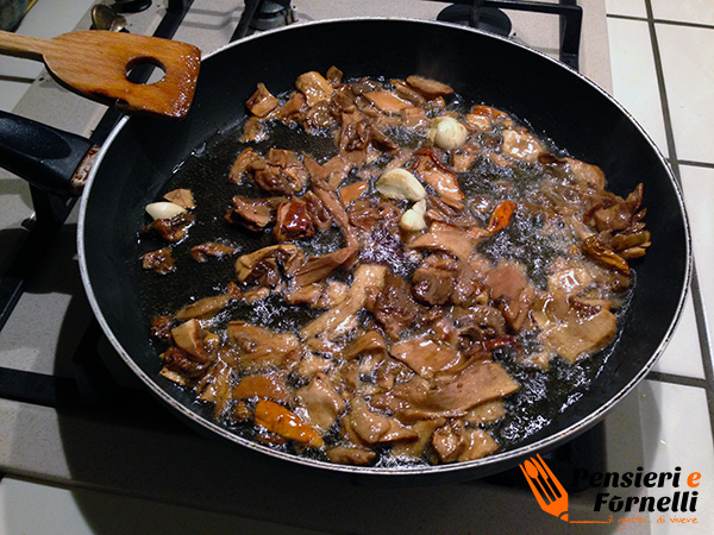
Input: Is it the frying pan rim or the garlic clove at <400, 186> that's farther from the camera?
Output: The garlic clove
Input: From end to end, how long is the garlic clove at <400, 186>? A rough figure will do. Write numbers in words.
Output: Three centimetres
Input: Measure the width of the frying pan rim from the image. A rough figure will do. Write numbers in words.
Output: Twenty-seven centimetres
